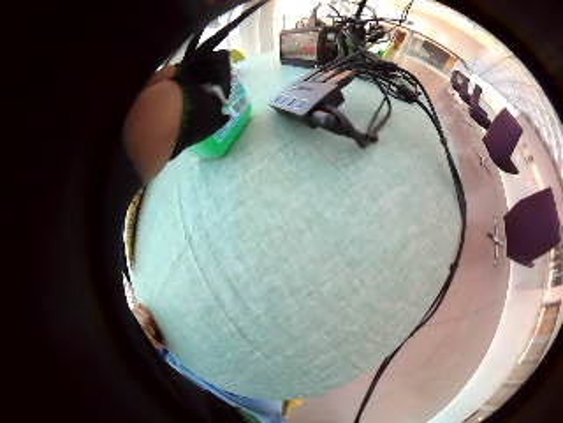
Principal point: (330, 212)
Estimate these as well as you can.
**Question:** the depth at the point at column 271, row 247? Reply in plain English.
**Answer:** By my estimate, the point at column 271, row 247 is 4.1 inches from the camera.

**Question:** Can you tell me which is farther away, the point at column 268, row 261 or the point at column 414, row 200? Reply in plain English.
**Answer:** Comparing the point at column 268, row 261 with the point at column 414, row 200, the object at greater depth is the point at column 414, row 200.

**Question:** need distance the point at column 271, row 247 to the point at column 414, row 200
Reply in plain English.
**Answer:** The point at column 271, row 247 and the point at column 414, row 200 are 5.3 inches apart.

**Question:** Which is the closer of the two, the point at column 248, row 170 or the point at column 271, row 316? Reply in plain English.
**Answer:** Between the point at column 248, row 170 and the point at column 271, row 316, the one more in the foreground is the point at column 271, row 316.

